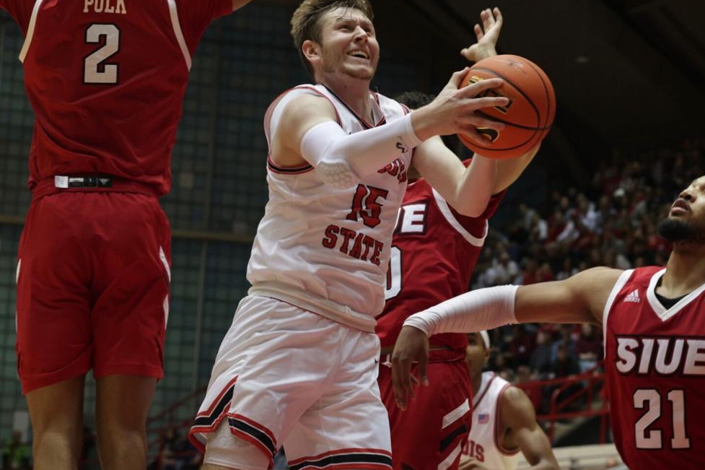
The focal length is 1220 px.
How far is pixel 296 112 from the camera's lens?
446 cm

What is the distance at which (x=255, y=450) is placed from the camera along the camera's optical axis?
4464 millimetres

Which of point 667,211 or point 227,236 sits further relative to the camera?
point 227,236

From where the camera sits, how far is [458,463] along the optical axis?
5.80m

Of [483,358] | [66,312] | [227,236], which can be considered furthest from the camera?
[227,236]

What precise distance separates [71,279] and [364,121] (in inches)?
53.2

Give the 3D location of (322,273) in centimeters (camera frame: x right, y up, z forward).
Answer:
(-11, -14, 460)

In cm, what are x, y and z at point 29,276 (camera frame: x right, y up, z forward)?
(-109, -14, 412)

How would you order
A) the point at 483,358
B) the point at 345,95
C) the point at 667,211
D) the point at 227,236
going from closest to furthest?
the point at 345,95
the point at 483,358
the point at 667,211
the point at 227,236

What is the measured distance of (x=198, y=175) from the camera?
24.2 m

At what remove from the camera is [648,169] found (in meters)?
22.8

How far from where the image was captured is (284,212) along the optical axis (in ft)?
15.5

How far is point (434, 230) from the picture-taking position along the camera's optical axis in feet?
19.5

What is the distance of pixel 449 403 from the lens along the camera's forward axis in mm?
5722

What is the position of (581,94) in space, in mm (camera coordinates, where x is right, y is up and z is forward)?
(4616, 2815, 24473)

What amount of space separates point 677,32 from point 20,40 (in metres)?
12.6

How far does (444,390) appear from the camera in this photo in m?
5.73

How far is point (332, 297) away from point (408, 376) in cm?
54

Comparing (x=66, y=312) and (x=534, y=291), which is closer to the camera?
(x=66, y=312)

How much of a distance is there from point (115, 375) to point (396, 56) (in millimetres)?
21728

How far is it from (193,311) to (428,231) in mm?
18090

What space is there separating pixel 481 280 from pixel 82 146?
19.3m
